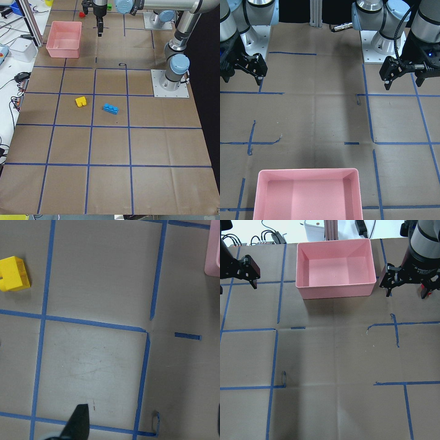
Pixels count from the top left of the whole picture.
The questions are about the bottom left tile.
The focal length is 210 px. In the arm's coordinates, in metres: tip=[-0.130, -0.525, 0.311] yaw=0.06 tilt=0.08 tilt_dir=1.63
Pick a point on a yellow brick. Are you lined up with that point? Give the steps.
Yellow brick: pixel (11, 274)
Where the gripper would land: (145, 351)
Offset right in the image ~ -0.276 m
Offset up in the image ~ 0.170 m
Image right, in the arm's axes = (cos(yaw), sin(yaw)) = (cos(0.06), sin(0.06)) = (0.998, 0.060)
Image up, in the arm's axes = (-sin(yaw), cos(yaw)) = (-0.060, 0.998)
Move = offset right * image right + offset up * image up = -0.276 * (0.998, 0.060) + 0.170 * (-0.060, 0.998) = (-0.286, 0.153) m
Goal = tip + move = (-0.130, -0.525) + (-0.286, 0.153) = (-0.416, -0.372) m
Distance to move = sqrt((-0.286)**2 + 0.153**2) = 0.324 m
Lined up (within 0.02 m)? 0.324 >= 0.02, so no
